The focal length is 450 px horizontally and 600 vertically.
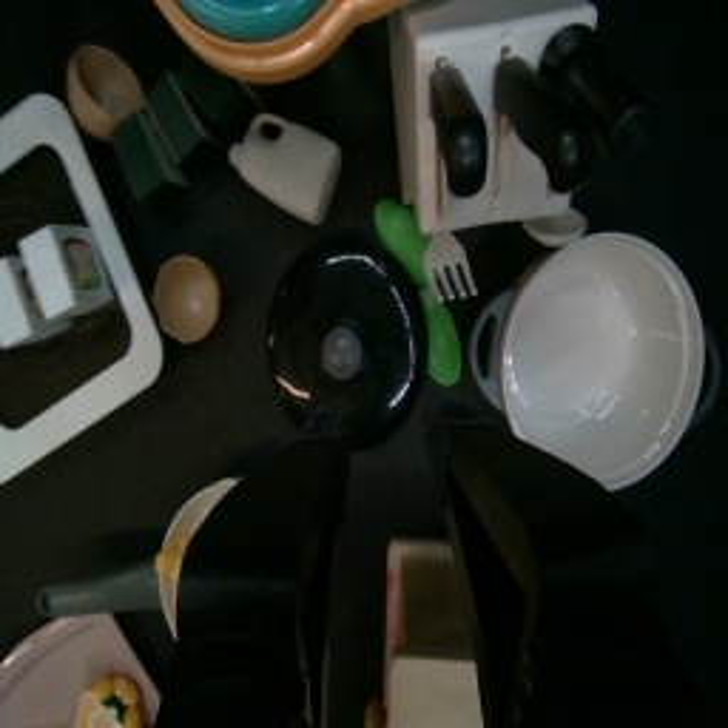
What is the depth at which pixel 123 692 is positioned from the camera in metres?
0.341

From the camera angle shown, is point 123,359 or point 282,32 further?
point 123,359

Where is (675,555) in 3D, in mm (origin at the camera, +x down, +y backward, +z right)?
(109, -332, 232)

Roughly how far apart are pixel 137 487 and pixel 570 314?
0.330m

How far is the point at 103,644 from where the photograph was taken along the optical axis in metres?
0.345

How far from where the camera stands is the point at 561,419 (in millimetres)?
308

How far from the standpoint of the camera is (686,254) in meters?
0.309

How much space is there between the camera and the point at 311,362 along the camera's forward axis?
12.26 inches

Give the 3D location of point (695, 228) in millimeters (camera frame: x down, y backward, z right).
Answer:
(-69, -307, 228)

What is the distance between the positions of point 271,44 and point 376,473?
0.736 feet

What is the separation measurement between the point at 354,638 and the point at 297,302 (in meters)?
0.199

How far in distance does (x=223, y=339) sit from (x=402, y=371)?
0.428 ft

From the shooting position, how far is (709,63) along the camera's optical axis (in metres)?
0.296

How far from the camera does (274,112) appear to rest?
11.64 inches

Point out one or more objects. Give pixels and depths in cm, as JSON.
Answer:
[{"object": "black lid", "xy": [348, 342], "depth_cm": 29.2}]

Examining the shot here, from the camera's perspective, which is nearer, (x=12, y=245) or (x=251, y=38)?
(x=251, y=38)

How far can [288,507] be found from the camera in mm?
86

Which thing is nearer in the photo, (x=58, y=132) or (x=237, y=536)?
(x=237, y=536)
